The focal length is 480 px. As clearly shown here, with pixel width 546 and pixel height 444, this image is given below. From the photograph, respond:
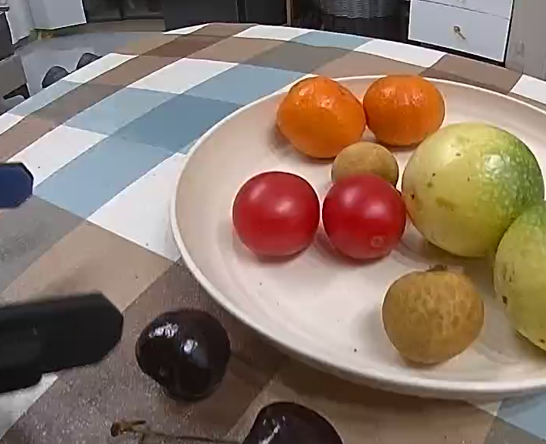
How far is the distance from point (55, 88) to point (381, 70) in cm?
31.8

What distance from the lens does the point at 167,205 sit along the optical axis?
0.800 feet

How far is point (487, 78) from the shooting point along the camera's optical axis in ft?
1.194

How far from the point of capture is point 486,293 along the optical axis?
0.172 m

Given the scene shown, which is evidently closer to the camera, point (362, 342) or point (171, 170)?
point (362, 342)

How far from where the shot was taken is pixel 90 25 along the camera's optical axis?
117.70 inches

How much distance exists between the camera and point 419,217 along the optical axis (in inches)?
6.90

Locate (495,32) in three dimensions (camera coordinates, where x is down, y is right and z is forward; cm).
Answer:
(-73.5, 75.5, 149.6)

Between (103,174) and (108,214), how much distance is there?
47mm

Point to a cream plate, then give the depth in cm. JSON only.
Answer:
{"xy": [312, 305], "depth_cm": 17.6}

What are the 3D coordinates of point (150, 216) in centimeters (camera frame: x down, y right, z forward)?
(-0.5, -6.2, 23.9)

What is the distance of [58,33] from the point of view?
10.421 feet

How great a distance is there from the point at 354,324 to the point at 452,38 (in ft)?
5.741

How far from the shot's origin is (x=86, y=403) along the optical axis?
15.4cm

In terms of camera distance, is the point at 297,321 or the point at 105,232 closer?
the point at 297,321

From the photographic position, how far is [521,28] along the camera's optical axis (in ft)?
4.654

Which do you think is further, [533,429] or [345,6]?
[345,6]

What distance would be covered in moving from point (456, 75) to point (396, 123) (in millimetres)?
166
